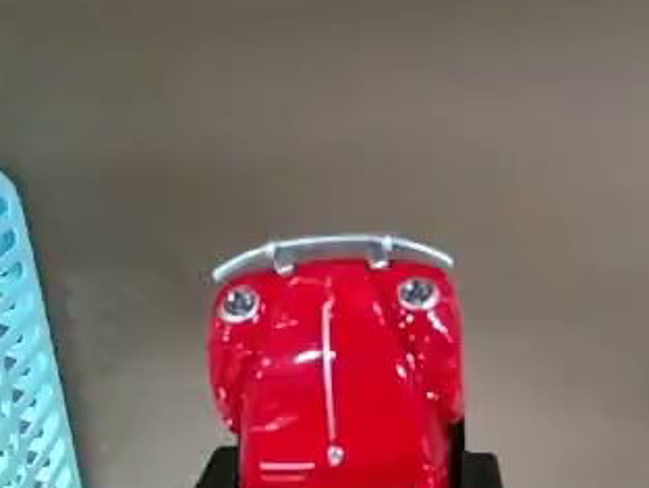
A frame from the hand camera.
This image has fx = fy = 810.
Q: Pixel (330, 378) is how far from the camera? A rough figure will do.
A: roughly 14 cm
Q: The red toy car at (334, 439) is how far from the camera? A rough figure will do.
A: roughly 13 cm
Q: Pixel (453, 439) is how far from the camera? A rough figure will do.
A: roughly 14 cm
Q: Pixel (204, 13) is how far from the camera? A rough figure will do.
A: roughly 45 cm
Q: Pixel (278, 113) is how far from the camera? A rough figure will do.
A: roughly 46 cm
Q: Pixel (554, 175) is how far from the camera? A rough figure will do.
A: roughly 46 cm
